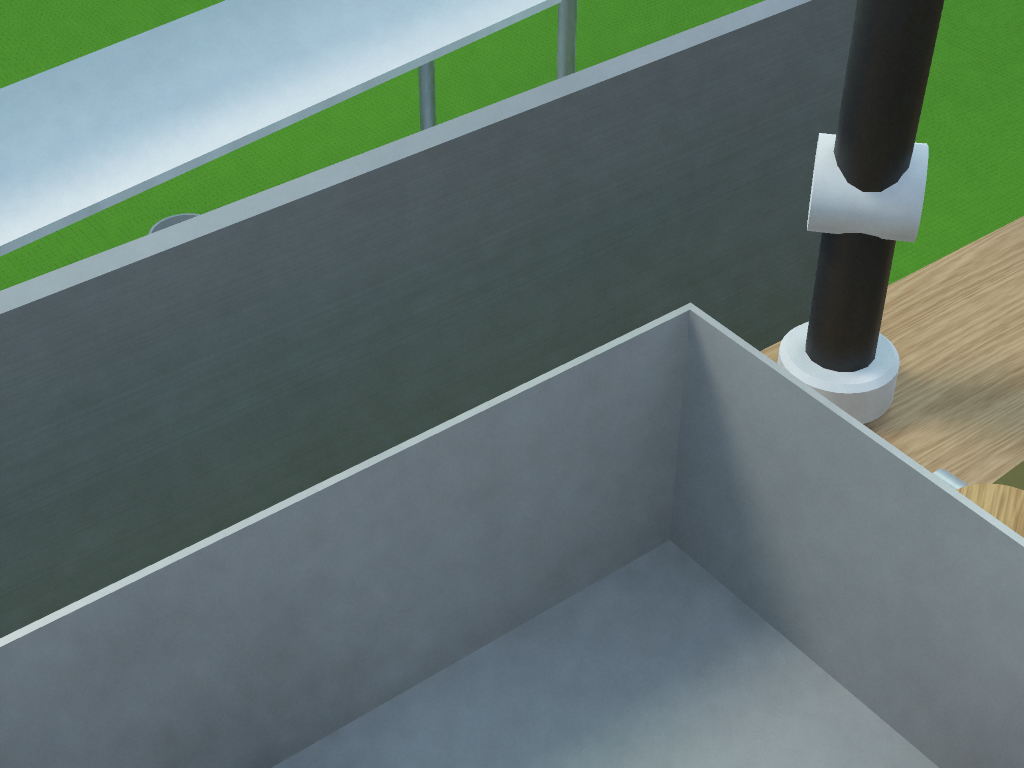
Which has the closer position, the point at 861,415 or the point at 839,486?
the point at 839,486

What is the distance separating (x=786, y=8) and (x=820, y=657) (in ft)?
1.676

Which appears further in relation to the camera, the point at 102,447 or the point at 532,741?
the point at 102,447

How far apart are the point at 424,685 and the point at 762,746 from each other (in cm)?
17.9

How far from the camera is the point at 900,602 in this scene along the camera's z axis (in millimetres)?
820

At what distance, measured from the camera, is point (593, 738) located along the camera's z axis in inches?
33.90

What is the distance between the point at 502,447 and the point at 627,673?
0.508 ft

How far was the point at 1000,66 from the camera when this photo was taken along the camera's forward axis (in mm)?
2880

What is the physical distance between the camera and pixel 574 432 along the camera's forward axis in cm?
85.9

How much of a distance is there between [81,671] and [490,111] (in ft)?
1.630

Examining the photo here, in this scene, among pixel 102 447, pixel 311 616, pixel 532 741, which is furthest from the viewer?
pixel 102 447

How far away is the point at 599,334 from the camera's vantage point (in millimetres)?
1253

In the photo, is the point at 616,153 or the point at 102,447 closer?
the point at 102,447

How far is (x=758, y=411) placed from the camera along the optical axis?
85.3cm

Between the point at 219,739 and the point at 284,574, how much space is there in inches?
3.80

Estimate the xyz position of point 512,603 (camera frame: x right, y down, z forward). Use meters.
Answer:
(0.000, 0.118, 0.905)

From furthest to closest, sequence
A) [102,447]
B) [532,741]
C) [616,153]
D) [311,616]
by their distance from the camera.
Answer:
1. [616,153]
2. [102,447]
3. [532,741]
4. [311,616]

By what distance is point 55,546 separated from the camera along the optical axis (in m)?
1.026

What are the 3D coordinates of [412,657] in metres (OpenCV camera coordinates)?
(-0.052, 0.142, 0.873)

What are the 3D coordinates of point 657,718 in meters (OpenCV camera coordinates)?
(0.076, 0.174, 0.871)

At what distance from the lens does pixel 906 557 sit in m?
0.803

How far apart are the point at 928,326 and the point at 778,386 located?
345 mm

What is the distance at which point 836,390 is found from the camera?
3.398ft
